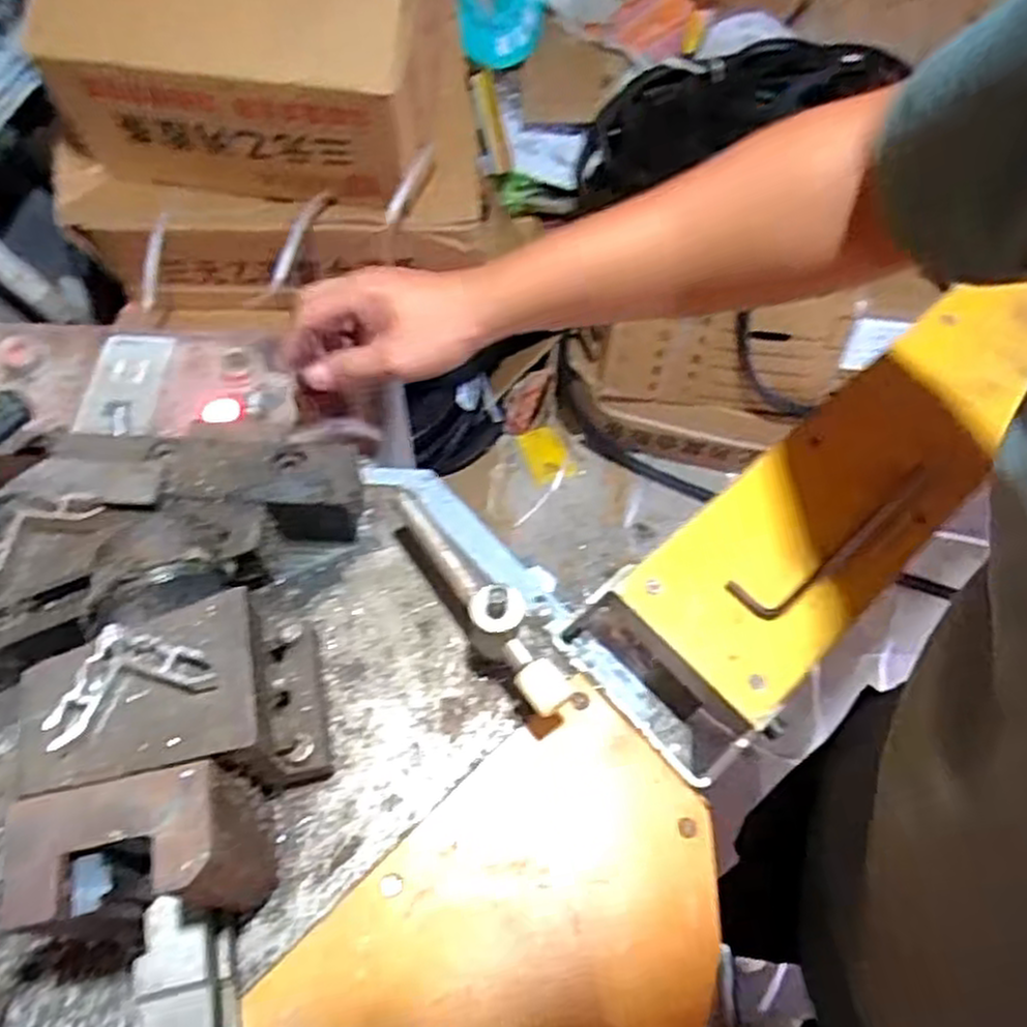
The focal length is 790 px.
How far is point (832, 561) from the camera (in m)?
0.52
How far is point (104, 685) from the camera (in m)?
0.37
